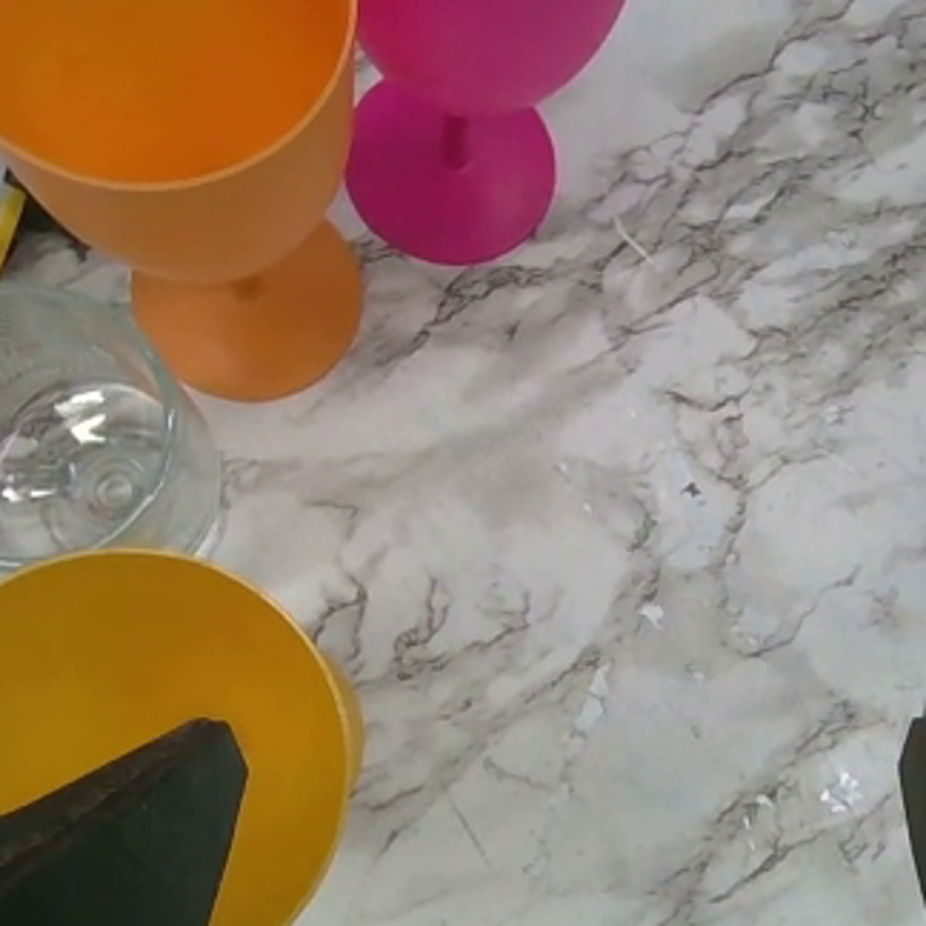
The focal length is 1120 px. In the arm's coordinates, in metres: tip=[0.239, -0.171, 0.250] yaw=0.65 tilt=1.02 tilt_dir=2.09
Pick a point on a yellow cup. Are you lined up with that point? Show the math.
Yellow cup: pixel (92, 653)
Spot straight below the gripper: (459, 751)
Gap right in the image ≈ -0.083 m
Gap up in the image ≈ 0.019 m
Image right, in the arm's axes = (cos(yaw), sin(yaw)) = (cos(0.65), sin(0.65)) = (0.796, 0.605)
Image up, in the arm's axes = (-sin(yaw), cos(yaw)) = (-0.605, 0.796)
Move = gap right × image right + gap up × image up = -0.083 × (0.796, 0.605) + 0.019 × (-0.605, 0.796) = (-0.078, -0.035) m
Target = tip + move = (0.239, -0.171) + (-0.078, -0.035) = (0.161, -0.206) m
Distance to move = √((-0.078)² + (-0.035)²) = 0.085 m
Lined up (within 0.02 m)? 0.085 ≥ 0.02, so no
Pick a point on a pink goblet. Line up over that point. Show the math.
Pink goblet: pixel (487, 1)
Spot straight below the gripper: (459, 751)
Gap right in the image ≈ -0.007 m, ignoring height (the point only appears right of the landing spot because of the viewpoint)
Gap up in the image ≈ 0.159 m
Image right, in the arm's axes = (cos(yaw), sin(yaw)) = (cos(0.65), sin(0.65)) = (0.796, 0.605)
Image up, in the arm's axes = (-sin(yaw), cos(yaw)) = (-0.605, 0.796)
Move = gap right × image right + gap up × image up = -0.007 × (0.796, 0.605) + 0.159 × (-0.605, 0.796) = (-0.102, 0.122) m
Target = tip + move = (0.239, -0.171) + (-0.102, 0.122) = (0.137, -0.049) m
Distance to move = √((-0.102)² + 0.122²) = 0.159 m
Lined up to begin with (within 0.02 m)? 0.159 ≥ 0.02, so no
